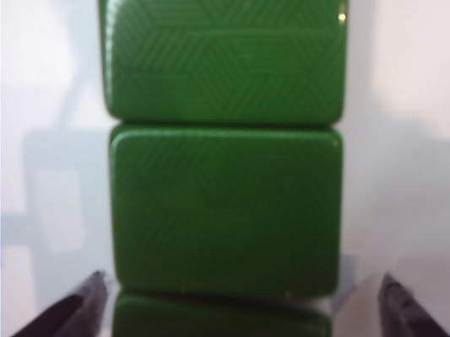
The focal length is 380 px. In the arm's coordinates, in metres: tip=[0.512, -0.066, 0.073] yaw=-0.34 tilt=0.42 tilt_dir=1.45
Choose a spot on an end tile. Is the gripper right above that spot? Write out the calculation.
End tile: pixel (226, 211)
Spot straight below the gripper: (239, 289)
Gap right in the picture ≈ 0.001 m
Gap up in the picture ≈ 0.026 m
Picture right, in the arm's axes = (cos(yaw), sin(yaw)) = (cos(-0.34), sin(-0.34)) = (0.943, -0.333)
Picture up, in the arm's axes = (-sin(yaw), cos(yaw)) = (0.333, 0.943)
Move = gap right * picture right + gap up * picture up = 0.001 * (0.943, -0.333) + 0.026 * (0.333, 0.943) = (0.010, 0.024) m
Target = tip + move = (0.512, -0.066) + (0.010, 0.024) = (0.522, -0.042) m
Distance to move = sqrt(0.010^2 + 0.024^2) = 0.026 m
Lined up (within 0.02 m)? 0.026 >= 0.02, so no
